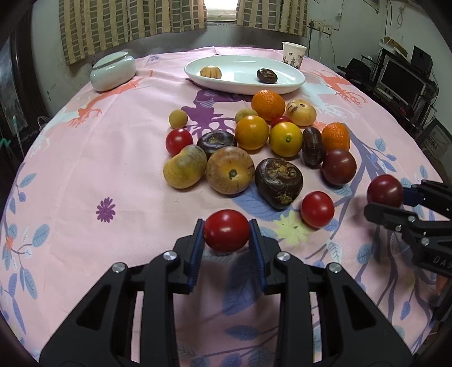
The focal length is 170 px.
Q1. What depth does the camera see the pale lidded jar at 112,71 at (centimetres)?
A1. Roughly 30.3 centimetres.

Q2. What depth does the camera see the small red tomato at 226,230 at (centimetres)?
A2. Roughly 10.2 centimetres.

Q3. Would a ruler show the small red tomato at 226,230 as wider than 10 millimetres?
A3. yes

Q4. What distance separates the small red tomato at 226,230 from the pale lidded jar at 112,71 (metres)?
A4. It's about 0.462 metres.

